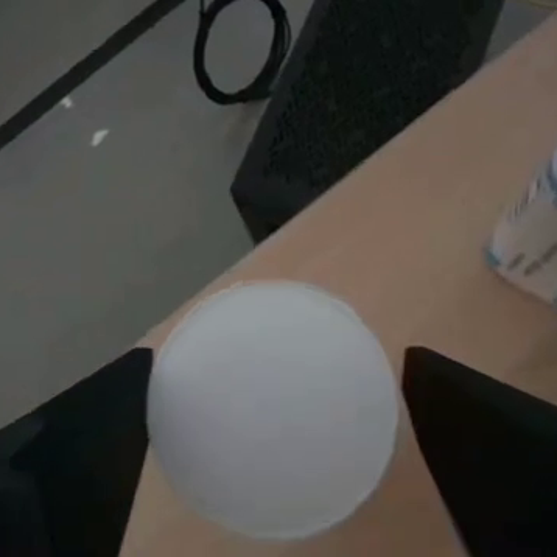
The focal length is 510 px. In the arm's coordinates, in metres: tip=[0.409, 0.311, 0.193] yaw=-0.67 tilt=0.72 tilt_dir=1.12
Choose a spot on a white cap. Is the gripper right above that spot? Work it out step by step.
White cap: at (273, 402)
Spot straight below the gripper: (281, 372)
Gap right in the image ≈ 0.001 m
Gap up in the image ≈ -0.009 m
Image right, in the arm's axes = (cos(yaw), sin(yaw)) = (cos(-0.67), sin(-0.67)) = (0.784, -0.621)
Image up, in the arm's axes = (-sin(yaw), cos(yaw)) = (0.621, 0.784)
Move = gap right · image right + gap up · image up = 0.001 · (0.784, -0.621) + (-0.009) · (0.621, 0.784) = (-0.005, -0.008) m
Target = tip + move = (0.409, 0.311) + (-0.005, -0.008) = (0.404, 0.303) m
Distance to move = √((-0.005)² + (-0.008)²) = 0.009 m
Lined up (within 0.02 m)? 0.009 < 0.02, so yes
